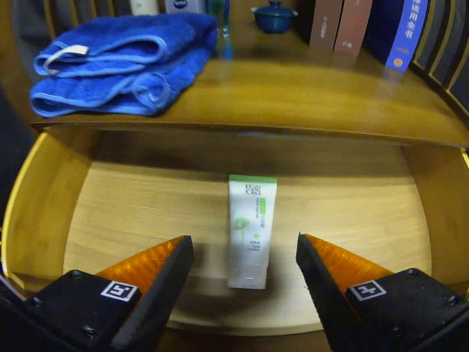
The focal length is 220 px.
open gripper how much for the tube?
approximately 1.7 in
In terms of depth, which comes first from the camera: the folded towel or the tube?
the folded towel
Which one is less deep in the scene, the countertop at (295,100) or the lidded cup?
the countertop
